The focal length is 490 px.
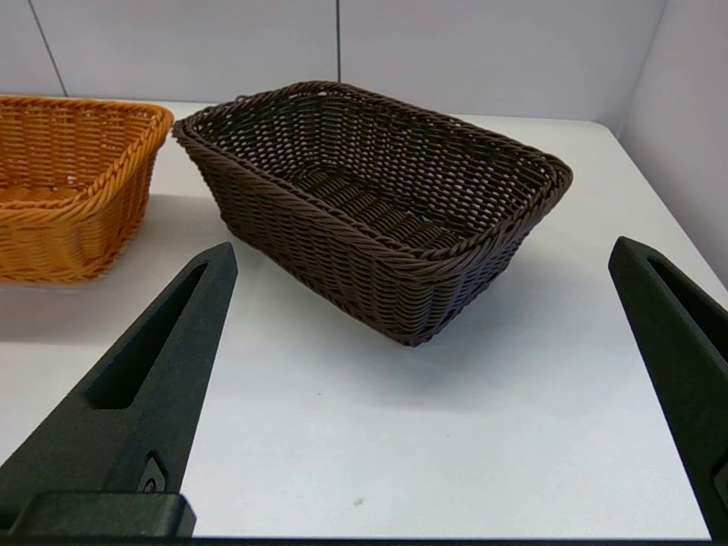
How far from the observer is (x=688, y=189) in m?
0.533

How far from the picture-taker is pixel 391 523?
0.253 metres

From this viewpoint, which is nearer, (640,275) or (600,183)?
(640,275)

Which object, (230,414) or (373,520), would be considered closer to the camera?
(373,520)

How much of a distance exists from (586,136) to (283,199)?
501 mm

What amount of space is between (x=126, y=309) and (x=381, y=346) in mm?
205

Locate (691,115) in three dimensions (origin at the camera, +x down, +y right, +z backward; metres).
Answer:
(-0.176, 0.367, -0.536)

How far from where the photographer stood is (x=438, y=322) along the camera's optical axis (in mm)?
340

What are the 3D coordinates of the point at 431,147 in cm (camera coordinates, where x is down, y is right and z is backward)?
(-11.8, 6.4, -45.9)

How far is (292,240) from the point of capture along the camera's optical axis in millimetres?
374

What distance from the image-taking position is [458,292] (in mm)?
325

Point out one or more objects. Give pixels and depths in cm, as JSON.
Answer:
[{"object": "orange-tan basket", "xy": [13, 182], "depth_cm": 52.1}, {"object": "dark brown basket", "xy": [376, 197], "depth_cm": 51.4}]

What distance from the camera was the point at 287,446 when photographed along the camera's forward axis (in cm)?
29.1

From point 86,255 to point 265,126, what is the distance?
21.0 centimetres

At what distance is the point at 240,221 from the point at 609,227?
35.4 centimetres

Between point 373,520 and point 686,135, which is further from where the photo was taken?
point 686,135

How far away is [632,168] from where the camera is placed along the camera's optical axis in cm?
58.3

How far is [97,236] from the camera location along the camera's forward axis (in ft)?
1.191
